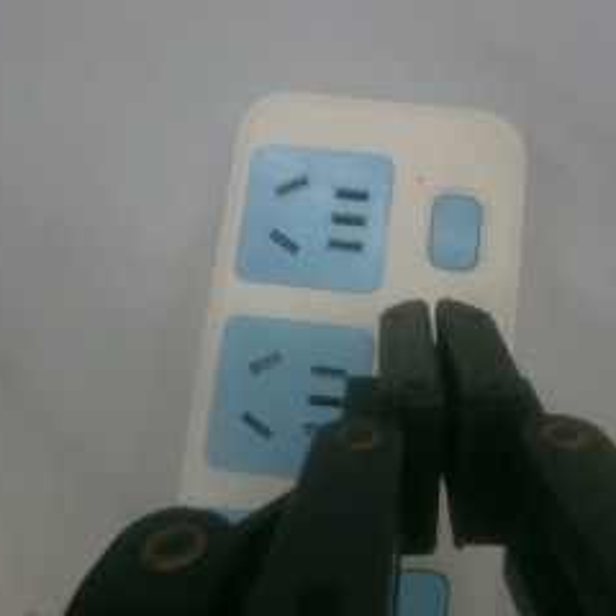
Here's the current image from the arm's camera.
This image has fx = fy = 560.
(1) From the middle of the image, which direction, left or right, should a sideways sweep go so that it meets the blue switch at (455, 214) on its way to the border?
a) right
b) left
Solution: a) right
(2) Would a gripper starting at the right edge of the image have less or more risk of hitting the blue switch than one at the left edge?
a) more
b) less
Solution: a) more
